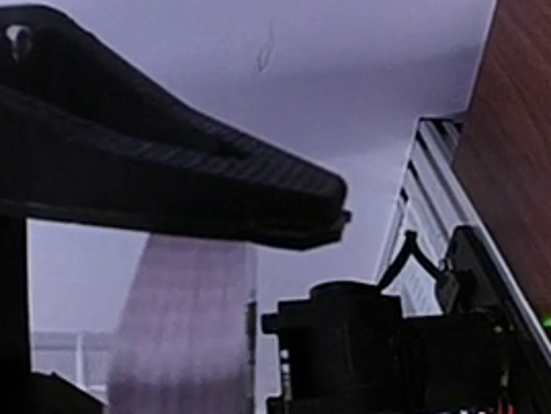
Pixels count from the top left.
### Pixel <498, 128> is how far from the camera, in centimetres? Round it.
44

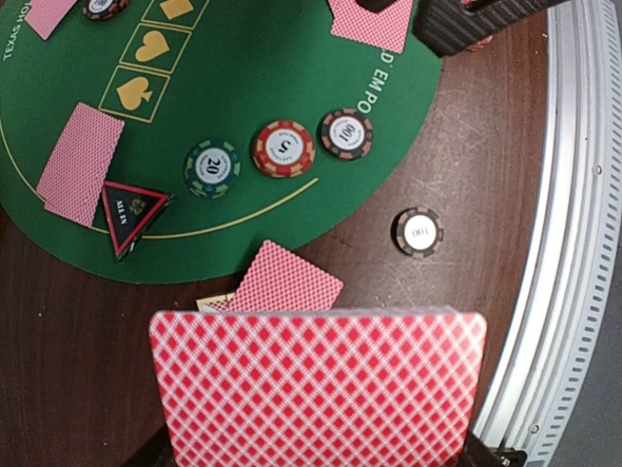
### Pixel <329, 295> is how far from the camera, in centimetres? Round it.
25

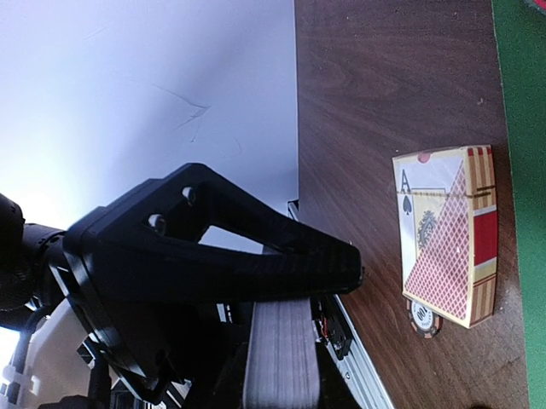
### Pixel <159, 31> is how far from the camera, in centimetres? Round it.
37

